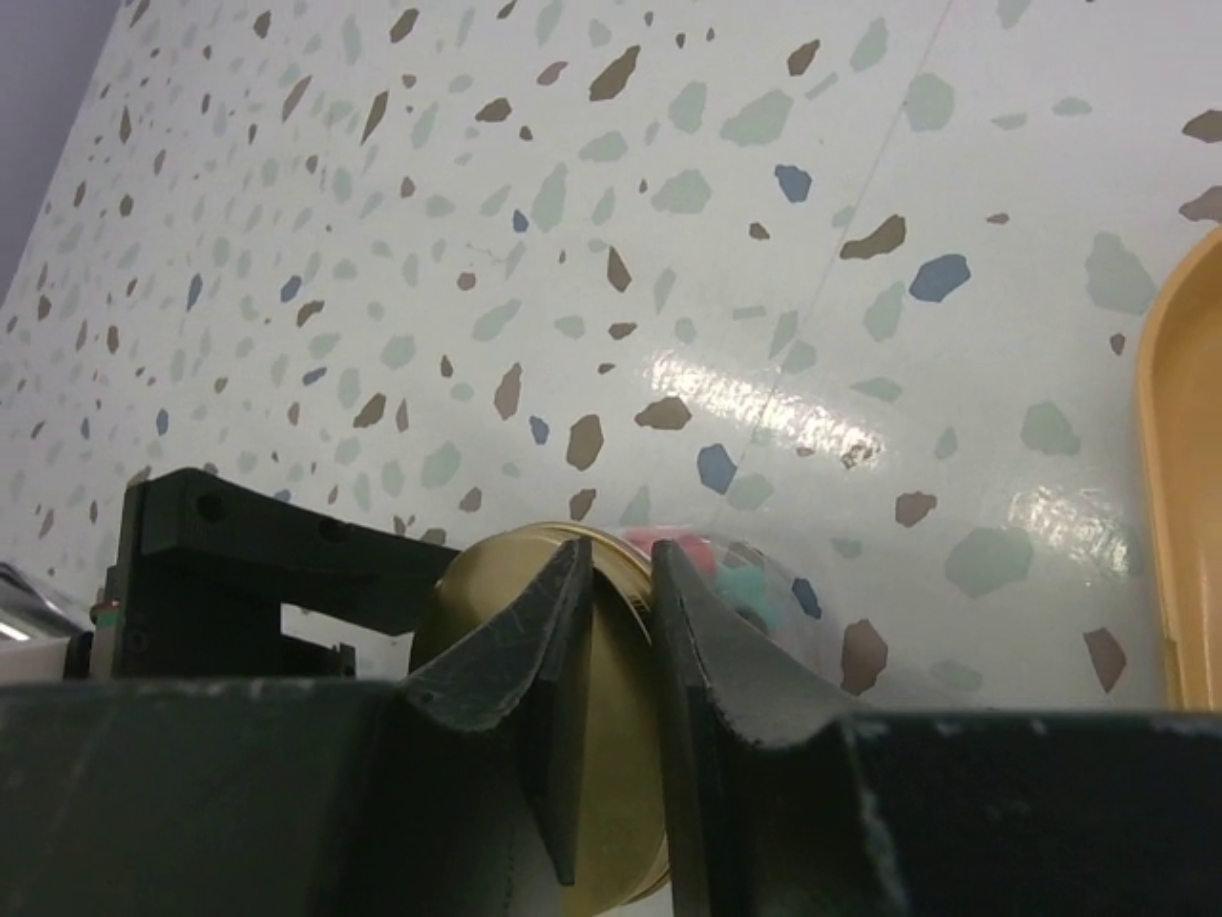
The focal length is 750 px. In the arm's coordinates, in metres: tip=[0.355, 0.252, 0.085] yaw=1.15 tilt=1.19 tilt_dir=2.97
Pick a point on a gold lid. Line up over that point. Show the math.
Gold lid: at (621, 831)
Going straight down, the gripper lands at: (630, 562)
Error right in the picture ≈ -0.004 m
Error up in the picture ≈ -0.052 m
Picture right, in the arm's axes = (cos(yaw), sin(yaw)) = (cos(1.15), sin(1.15)) = (0.408, 0.913)
Picture up, in the arm's axes = (-sin(yaw), cos(yaw)) = (-0.913, 0.408)
Move = error right × picture right + error up × picture up = -0.004 × (0.408, 0.913) + (-0.052) × (-0.913, 0.408) = (0.046, -0.025) m
Target = tip + move = (0.355, 0.252) + (0.046, -0.025) = (0.401, 0.227) m
Distance to move = √(0.046² + (-0.025)²) = 0.052 m
Already lined up (within 0.02 m)? 0.052 ≥ 0.02, so no
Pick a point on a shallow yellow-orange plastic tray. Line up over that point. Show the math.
Shallow yellow-orange plastic tray: at (1180, 339)
Going straight down, the gripper lands at: (630, 562)
Error right in the picture ≈ 0.102 m
Error up in the picture ≈ 0.044 m
Picture right, in the arm's axes = (cos(yaw), sin(yaw)) = (cos(1.15), sin(1.15)) = (0.408, 0.913)
Picture up, in the arm's axes = (-sin(yaw), cos(yaw)) = (-0.913, 0.408)
Move = error right × picture right + error up × picture up = 0.102 × (0.408, 0.913) + 0.044 × (-0.913, 0.408) = (0.001, 0.111) m
Target = tip + move = (0.355, 0.252) + (0.001, 0.111) = (0.356, 0.363) m
Distance to move = √(0.001² + 0.111²) = 0.111 m
Already lined up (within 0.02 m)? 0.111 ≥ 0.02, so no
